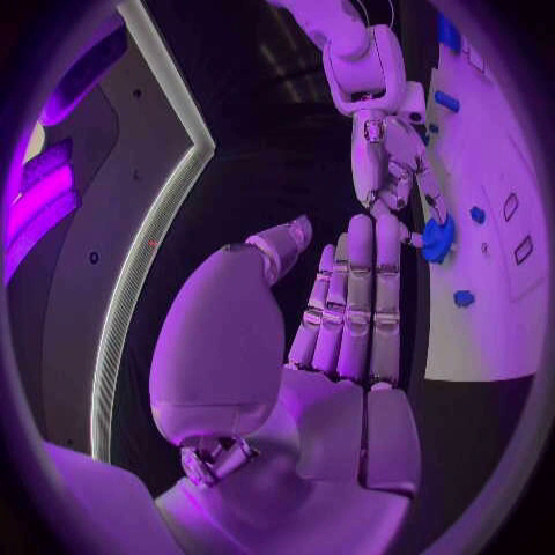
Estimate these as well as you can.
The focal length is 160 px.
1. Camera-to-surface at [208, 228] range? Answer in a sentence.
The picture puts the surface at [208, 228] at a depth of 0.899 metres.
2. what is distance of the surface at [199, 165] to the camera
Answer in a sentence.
Seen from the camera, the surface at [199, 165] lies at a depth of 1.233 metres.
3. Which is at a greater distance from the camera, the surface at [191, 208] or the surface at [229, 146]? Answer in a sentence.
Comparing the surface at [191, 208] with the surface at [229, 146], the object at greater depth is the surface at [229, 146].
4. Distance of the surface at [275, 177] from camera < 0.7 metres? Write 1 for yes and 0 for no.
0
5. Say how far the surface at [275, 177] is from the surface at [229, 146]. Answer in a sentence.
The direct distance between the surface at [275, 177] and the surface at [229, 146] works out to 0.774 metres.
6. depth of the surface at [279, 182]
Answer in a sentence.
The z-distance from the camera to the surface at [279, 182] is 0.879 metres.
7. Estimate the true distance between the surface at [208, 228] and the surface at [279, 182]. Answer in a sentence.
A string stretched from the surface at [208, 228] to the surface at [279, 182] would measure 0.486 metres.
